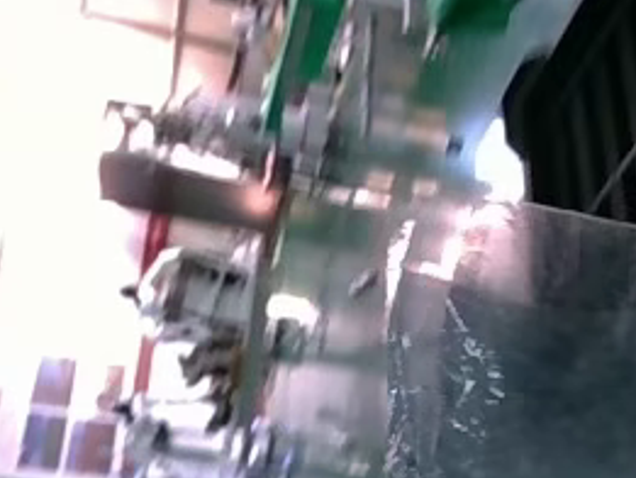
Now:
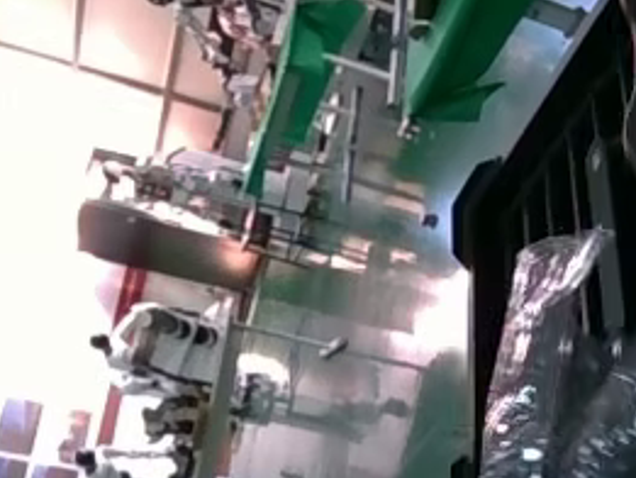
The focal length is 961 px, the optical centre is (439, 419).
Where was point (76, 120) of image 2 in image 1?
[89, 69]
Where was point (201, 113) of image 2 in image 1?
[212, 55]
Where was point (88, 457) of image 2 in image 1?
[126, 407]
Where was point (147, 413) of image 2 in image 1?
[181, 359]
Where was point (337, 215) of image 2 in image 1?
[357, 150]
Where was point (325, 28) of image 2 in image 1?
out of view
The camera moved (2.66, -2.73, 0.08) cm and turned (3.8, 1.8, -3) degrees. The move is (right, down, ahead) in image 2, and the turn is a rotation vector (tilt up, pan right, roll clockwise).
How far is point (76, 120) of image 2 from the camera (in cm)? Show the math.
Same point in image 1: (89, 69)
Lens distortion: small
With the camera's turn undone = (89, 69) rotated by (-3.8, -1.8, 3) degrees = (80, 118)
Disparity in x = 80 - 76 = 4 px, too small to triangulate
Estimated depth ≈ 843.3 cm
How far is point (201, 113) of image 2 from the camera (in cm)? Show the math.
Same point in image 1: (212, 55)
Lens distortion: small
With the camera's turn undone = (212, 55) rotated by (-3.8, -1.8, 3) degrees = (203, 112)
Disparity in x = 203 - 201 = 2 px, too small to triangulate
Estimated depth ≈ 839.8 cm
